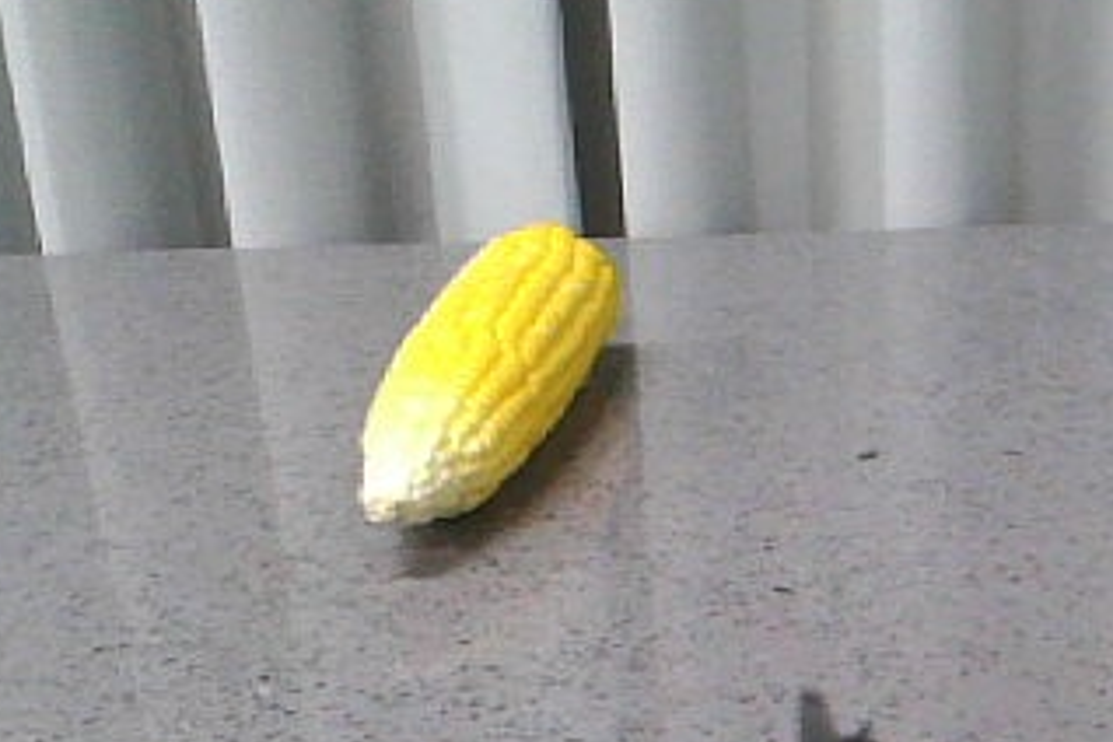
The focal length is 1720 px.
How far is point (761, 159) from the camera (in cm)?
75.3
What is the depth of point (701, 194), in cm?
74.9
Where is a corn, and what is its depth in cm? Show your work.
Position in the image: (484, 372)
Edge pixels: (412, 335), (552, 428)
Size in pixels = √((552 − 412)² + (428 − 335)²) = 168 px
Actual size ≈ 4.6 cm
Depth = focal length × actual size ÷ size in pixels = 1720 × 4.6 ÷ 168 = 47.1 cm
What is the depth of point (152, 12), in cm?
75.2
